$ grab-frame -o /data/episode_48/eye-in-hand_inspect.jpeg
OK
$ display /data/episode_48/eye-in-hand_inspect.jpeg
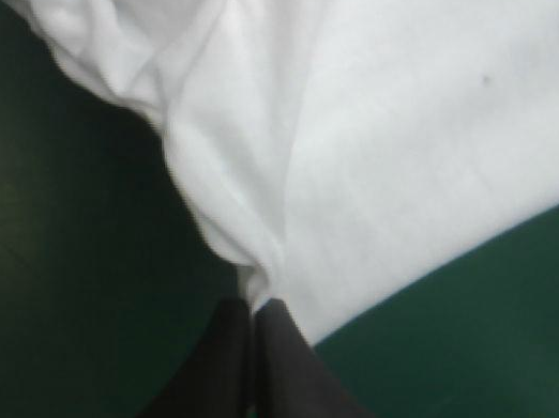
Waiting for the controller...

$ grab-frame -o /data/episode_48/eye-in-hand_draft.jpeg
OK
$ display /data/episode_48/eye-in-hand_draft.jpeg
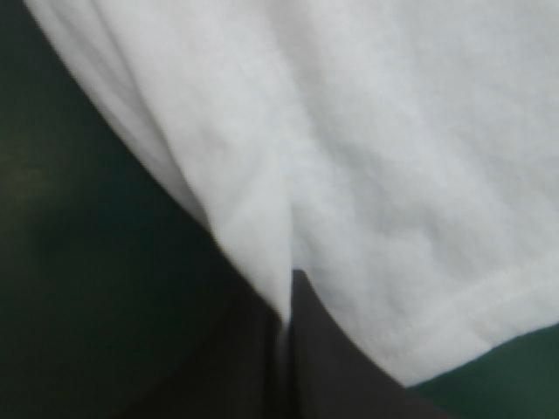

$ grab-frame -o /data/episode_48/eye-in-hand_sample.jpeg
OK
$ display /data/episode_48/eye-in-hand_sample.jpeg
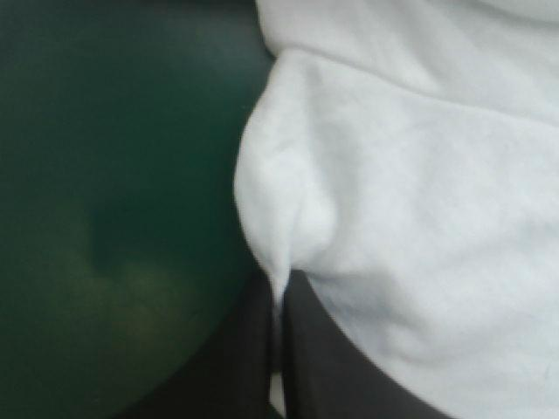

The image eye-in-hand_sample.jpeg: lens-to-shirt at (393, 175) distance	12.6 cm.
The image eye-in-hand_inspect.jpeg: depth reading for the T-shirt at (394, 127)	16.7 cm.
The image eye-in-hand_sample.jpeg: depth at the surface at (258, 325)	8.7 cm.
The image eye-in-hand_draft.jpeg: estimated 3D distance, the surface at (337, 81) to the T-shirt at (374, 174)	2.5 cm.
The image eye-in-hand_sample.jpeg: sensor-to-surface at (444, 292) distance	12.3 cm.
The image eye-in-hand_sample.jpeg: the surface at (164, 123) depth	11.5 cm.
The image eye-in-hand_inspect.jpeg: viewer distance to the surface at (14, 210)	15.4 cm.
